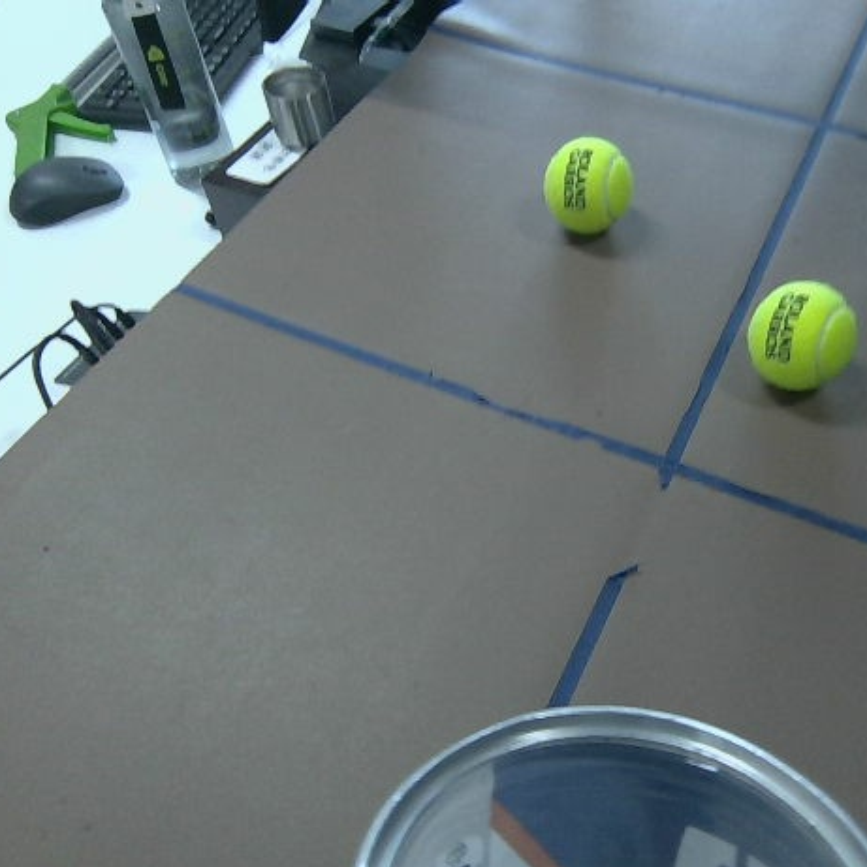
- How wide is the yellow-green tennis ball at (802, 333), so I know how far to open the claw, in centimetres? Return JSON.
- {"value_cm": 6.9}
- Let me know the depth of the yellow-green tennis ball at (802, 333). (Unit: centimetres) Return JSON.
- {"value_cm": 55.6}
